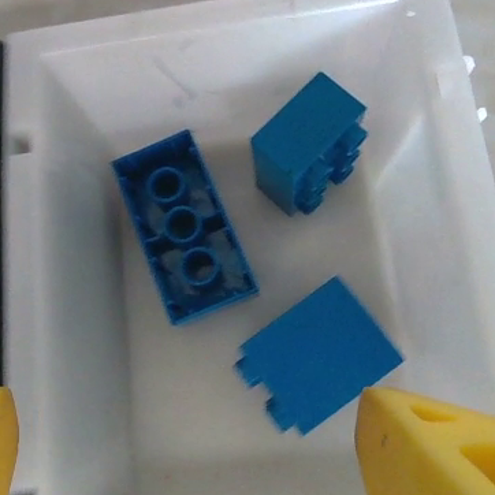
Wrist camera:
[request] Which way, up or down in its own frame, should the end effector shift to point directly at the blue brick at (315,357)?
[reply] Down
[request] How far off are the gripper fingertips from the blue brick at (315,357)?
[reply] ~79 millimeters
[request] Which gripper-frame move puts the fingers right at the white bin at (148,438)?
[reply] Left by 13 millimeters; down by 85 millimeters; forward by 70 millimeters
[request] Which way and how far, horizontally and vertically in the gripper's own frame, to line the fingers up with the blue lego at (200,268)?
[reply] Right by 6 millimeters; down by 28 millimeters
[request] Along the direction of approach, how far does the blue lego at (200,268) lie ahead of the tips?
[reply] ~94 millimeters
